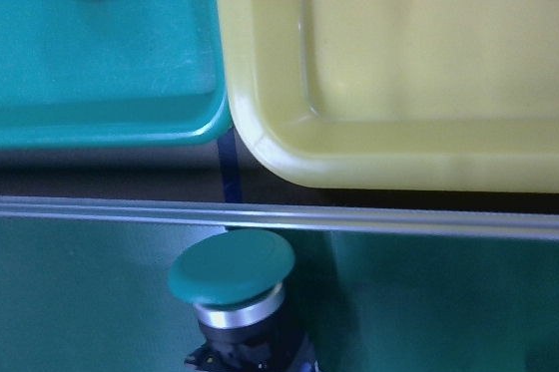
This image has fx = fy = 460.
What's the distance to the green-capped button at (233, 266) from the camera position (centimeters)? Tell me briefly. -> Along the camera's viewing axis, the green-capped button at (233, 266) is 14.9 cm out.
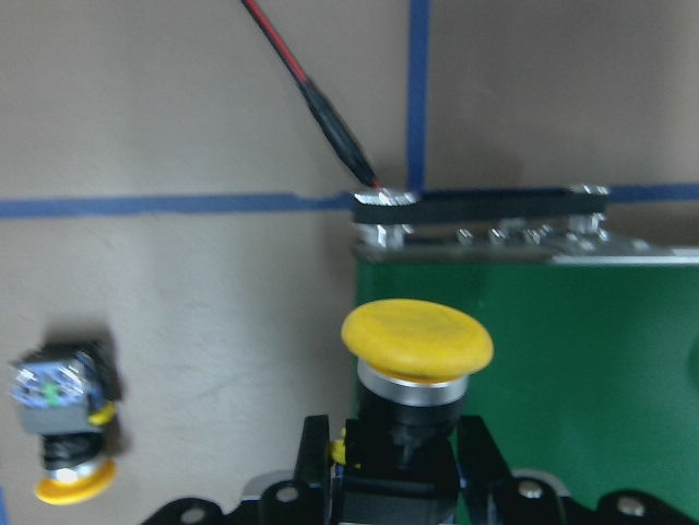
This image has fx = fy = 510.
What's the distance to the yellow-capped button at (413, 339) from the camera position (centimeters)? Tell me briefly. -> Along the camera's viewing axis, the yellow-capped button at (413, 339) is 12.8 cm out.
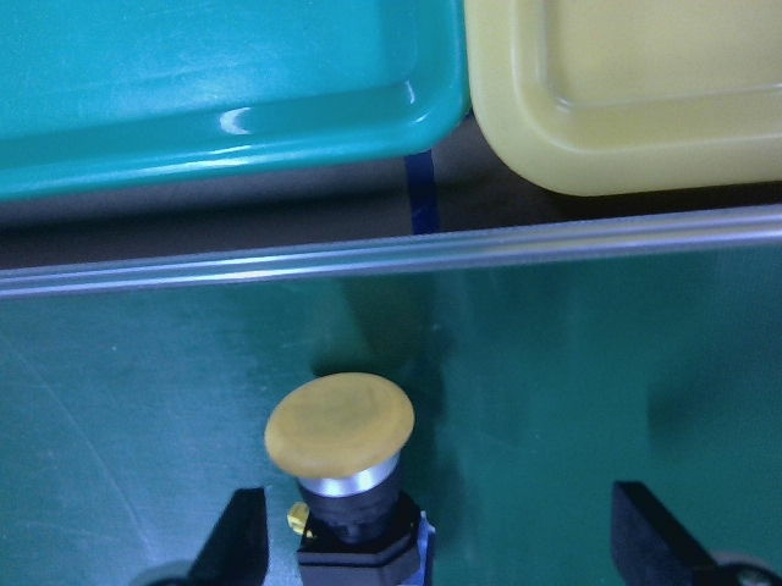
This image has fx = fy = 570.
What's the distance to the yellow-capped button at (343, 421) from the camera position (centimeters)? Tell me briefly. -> Along the camera's viewing axis, the yellow-capped button at (343, 421) is 14.5 cm out.
